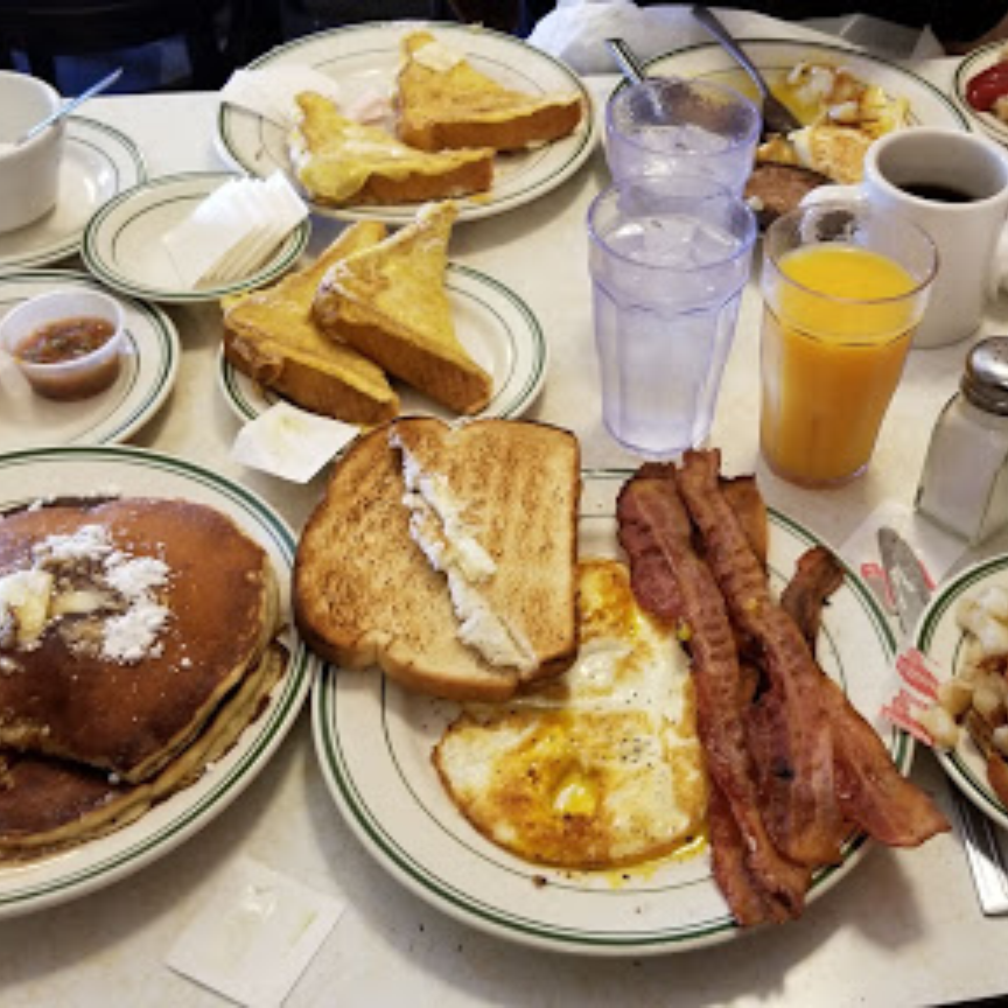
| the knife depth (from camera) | 64.3cm |
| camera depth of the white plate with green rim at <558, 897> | 59.0cm |
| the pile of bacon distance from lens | 66.6cm |
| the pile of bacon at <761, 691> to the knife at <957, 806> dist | 9.1cm |
